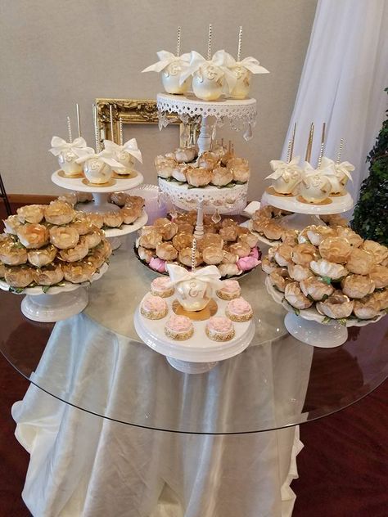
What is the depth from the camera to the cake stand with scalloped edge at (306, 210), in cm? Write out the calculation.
Opposite edges: (261, 205), (352, 207)
Physical span across the view ≈ 29.2 cm
Apparent span = sqrt((352 - 261)^2 + (207 - 205)^2) = 91 px
Focal length ≈ 400 px
Distance from the camera = focal length * physical span / apparent span = 400 * 29.2 / 91 = 128.4 cm
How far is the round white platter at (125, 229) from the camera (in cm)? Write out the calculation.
Opposite edges: (106, 237), (148, 216)
Physical span across the view ≈ 16.0 cm
Apparent span = sqrt((148 - 106)^2 + (237 - 216)^2) = 47 px
Distance from the camera = focal length * physical span / apparent span = 400 * 16.0 / 47 = 136.2 cm
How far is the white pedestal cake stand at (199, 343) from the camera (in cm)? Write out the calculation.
Opposite edges: (133, 321), (254, 334)
Physical span across the view ≈ 28.0 cm
Apparent span = sqrt((254 - 133)^2 + (334 - 321)^2) = 122 px
Distance from the camera = focal length * physical span / apparent span = 400 * 28.0 / 122 = 91.8 cm
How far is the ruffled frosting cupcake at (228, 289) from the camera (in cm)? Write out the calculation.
Opposite edges: (216, 290), (241, 290)
Physical span across the view ≈ 6.6 cm
Apparent span = 241 - 216 = 25 px
Distance from the camera = focal length * physical span / apparent span = 400 * 6.6 / 25 = 105.6 cm
